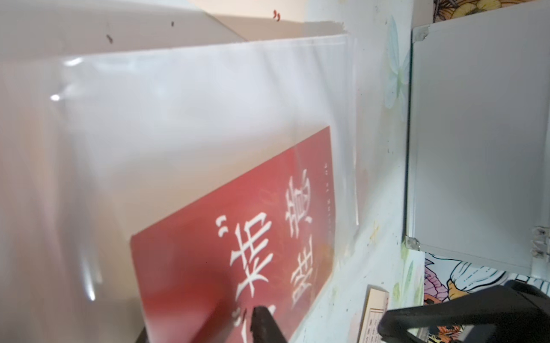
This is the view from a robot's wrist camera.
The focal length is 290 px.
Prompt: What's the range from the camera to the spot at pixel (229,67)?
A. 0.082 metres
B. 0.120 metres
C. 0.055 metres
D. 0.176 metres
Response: B

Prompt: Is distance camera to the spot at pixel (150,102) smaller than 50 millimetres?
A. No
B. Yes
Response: A

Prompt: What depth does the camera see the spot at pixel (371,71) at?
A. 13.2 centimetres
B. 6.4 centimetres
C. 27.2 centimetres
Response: C

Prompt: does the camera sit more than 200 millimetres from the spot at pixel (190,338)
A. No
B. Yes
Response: A

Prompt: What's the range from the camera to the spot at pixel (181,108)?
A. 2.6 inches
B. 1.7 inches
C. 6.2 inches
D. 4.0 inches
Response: D

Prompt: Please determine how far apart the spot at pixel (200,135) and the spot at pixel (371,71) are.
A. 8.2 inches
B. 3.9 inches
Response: A

